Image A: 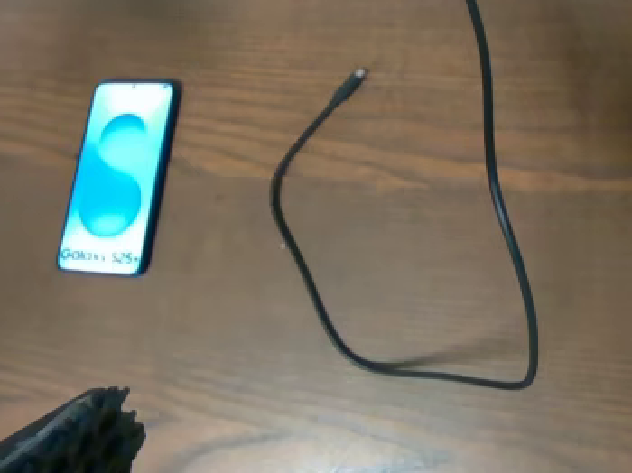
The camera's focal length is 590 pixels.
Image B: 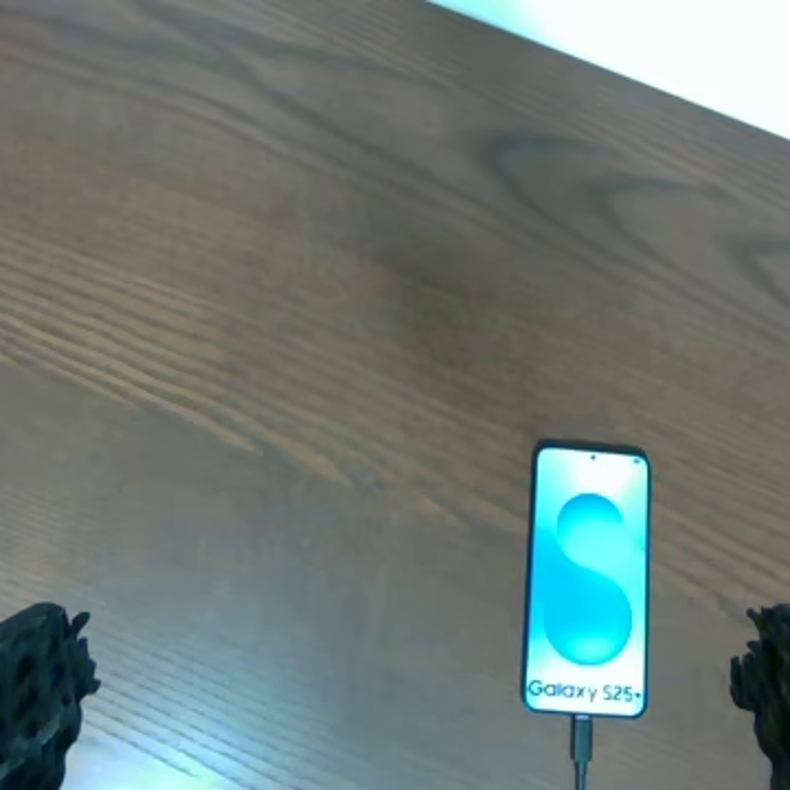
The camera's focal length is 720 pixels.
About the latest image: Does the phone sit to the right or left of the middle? right
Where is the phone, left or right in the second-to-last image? left
